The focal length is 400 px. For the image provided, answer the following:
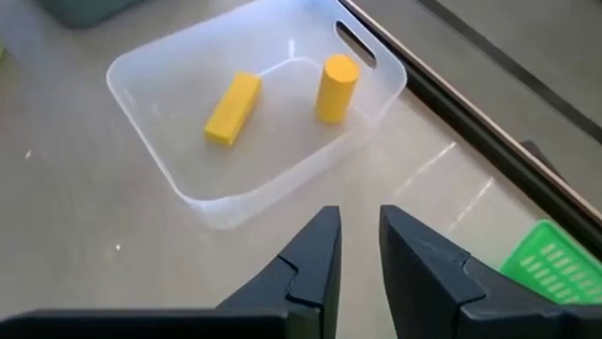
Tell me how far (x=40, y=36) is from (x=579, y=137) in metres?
1.665

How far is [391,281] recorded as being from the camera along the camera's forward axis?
3.63 inches

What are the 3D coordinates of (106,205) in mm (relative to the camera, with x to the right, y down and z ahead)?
(-153, 28, 331)

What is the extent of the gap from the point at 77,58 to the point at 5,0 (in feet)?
0.365

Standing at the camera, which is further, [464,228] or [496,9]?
[496,9]

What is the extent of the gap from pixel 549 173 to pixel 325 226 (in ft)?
1.171

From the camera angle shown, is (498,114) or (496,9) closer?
(498,114)

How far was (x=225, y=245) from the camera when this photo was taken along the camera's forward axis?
322 mm

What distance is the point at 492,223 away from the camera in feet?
1.147

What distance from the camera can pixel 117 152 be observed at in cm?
35.3

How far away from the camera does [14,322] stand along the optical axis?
0.037m

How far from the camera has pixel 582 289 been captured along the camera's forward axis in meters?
0.293

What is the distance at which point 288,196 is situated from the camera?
0.344 metres

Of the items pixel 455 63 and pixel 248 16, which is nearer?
pixel 248 16

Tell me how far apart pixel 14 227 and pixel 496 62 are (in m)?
1.678

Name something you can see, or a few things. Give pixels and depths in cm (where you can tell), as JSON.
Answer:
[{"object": "bright green bin", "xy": [561, 265], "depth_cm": 29.5}, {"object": "clear bin", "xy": [262, 101]}]

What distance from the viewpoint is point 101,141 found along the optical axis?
35.7 cm

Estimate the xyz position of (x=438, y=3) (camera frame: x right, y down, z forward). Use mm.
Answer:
(603, -729, 1696)
